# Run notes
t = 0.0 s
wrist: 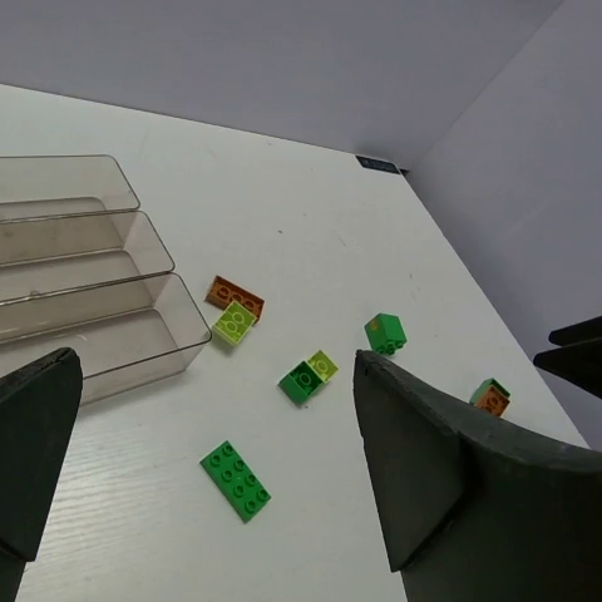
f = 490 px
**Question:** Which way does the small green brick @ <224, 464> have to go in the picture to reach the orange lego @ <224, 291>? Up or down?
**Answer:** Up

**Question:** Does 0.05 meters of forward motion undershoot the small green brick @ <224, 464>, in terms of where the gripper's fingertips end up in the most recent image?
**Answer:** Yes

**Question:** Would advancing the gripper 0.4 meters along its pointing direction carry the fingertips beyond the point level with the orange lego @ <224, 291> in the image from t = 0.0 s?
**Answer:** Yes

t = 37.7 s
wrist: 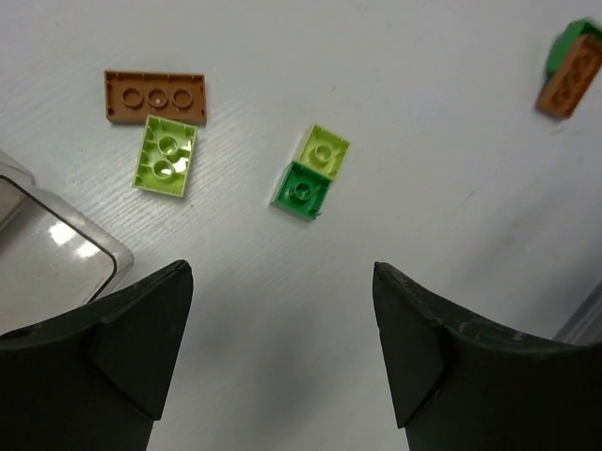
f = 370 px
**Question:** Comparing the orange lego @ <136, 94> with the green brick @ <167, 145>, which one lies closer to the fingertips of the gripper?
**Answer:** The green brick

